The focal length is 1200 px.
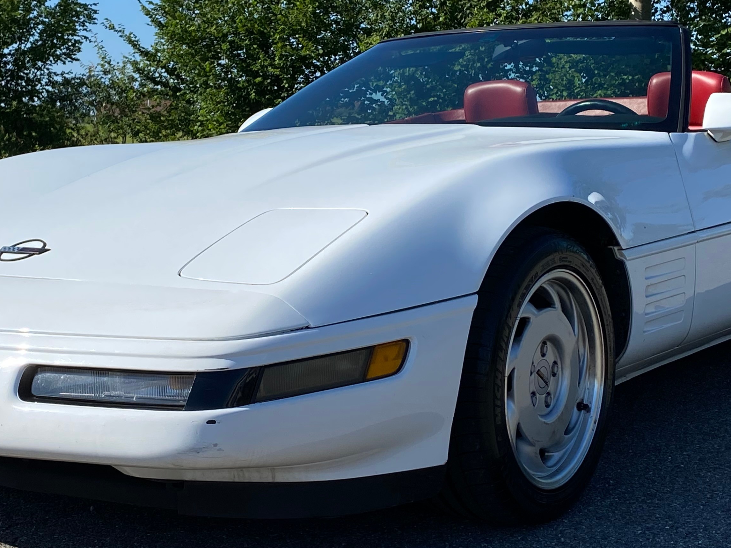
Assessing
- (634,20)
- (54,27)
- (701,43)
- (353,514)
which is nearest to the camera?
(353,514)

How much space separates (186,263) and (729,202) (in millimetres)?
1886

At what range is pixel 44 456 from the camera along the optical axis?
93.3 inches

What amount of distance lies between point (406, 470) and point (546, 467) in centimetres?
60

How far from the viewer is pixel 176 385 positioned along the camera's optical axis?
231cm

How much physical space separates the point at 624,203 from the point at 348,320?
112 cm

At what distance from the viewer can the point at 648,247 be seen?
3277mm

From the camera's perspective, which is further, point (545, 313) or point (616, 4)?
point (616, 4)

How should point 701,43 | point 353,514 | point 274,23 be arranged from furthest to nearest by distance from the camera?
point 274,23 → point 701,43 → point 353,514

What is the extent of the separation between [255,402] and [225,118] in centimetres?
2298

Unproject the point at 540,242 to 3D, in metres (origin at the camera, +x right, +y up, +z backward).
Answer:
(0.42, 0.08, -2.88)

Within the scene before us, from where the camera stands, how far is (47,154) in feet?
11.8

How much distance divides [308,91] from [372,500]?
2.07 m

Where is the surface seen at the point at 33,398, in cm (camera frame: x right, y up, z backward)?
(-66, -25, -236)

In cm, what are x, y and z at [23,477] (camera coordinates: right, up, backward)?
(-72, -43, -250)

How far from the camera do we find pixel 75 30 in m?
32.1

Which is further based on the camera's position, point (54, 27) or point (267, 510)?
point (54, 27)

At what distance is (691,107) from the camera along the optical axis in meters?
4.56

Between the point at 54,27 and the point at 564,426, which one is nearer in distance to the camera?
the point at 564,426

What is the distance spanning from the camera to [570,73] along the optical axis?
3965mm

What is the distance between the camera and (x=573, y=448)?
3097mm

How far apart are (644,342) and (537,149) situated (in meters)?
0.67

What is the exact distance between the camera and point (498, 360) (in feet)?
8.84
